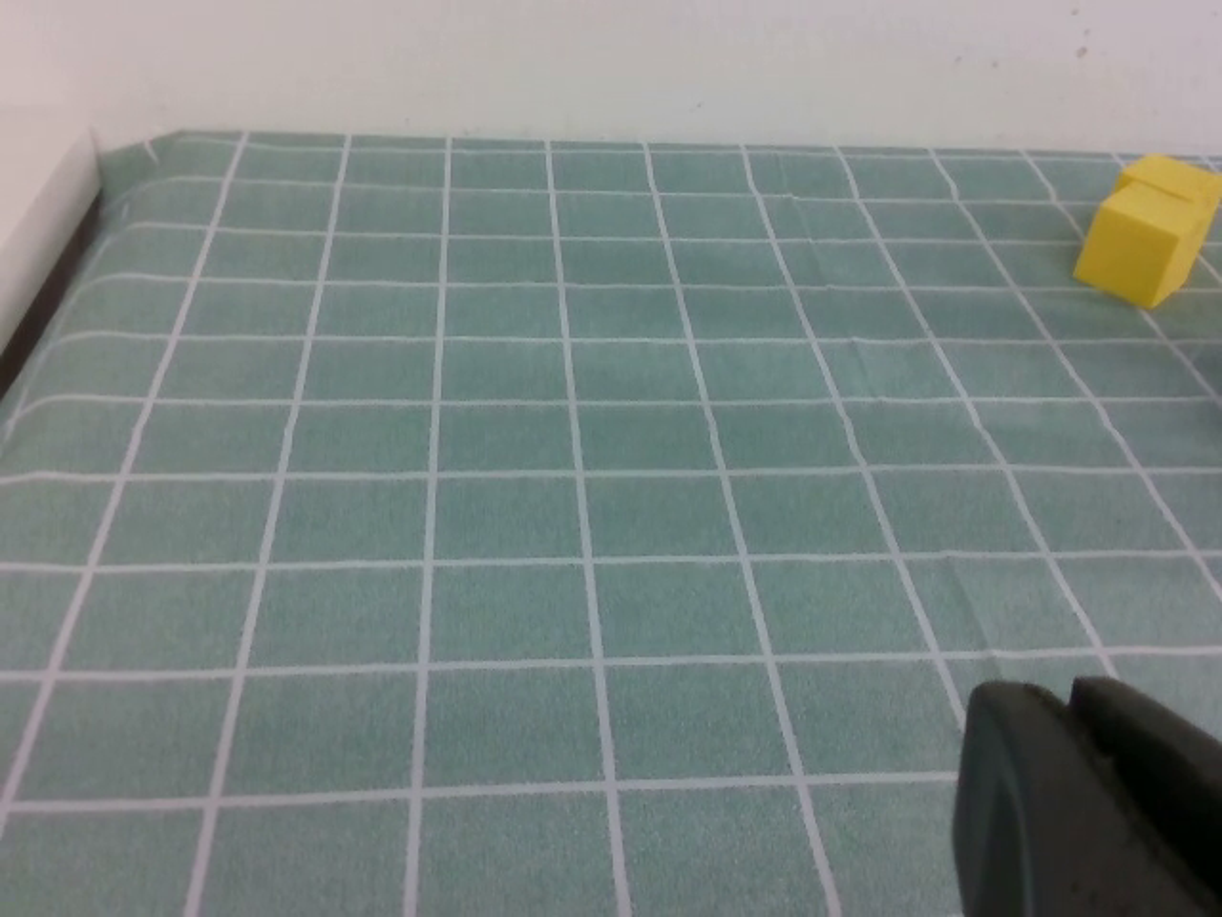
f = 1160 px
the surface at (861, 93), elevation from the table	2.7 centimeters.
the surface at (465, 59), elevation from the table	3.6 centimeters.
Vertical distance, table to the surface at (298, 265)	0.0 centimeters.
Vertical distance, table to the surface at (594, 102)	1.8 centimeters.
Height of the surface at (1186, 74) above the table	4.2 centimeters.
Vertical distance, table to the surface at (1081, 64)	4.5 centimeters.
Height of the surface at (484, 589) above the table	0.0 centimeters.
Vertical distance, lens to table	24.8 centimeters.
